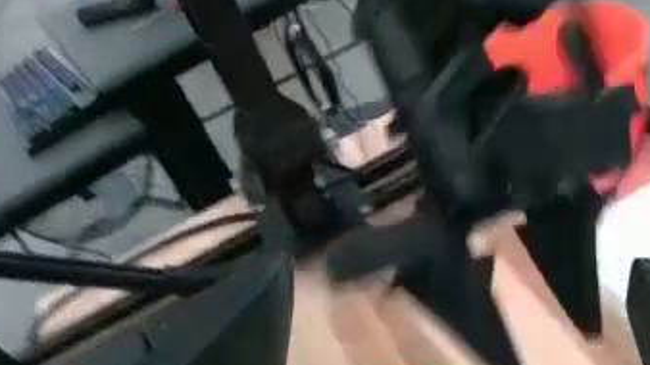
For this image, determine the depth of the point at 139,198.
259.5 cm.
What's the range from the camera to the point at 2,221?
96.1 cm.
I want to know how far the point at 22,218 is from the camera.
97.7 cm.
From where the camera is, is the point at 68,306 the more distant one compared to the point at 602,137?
Yes.
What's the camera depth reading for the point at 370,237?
26.9 cm.
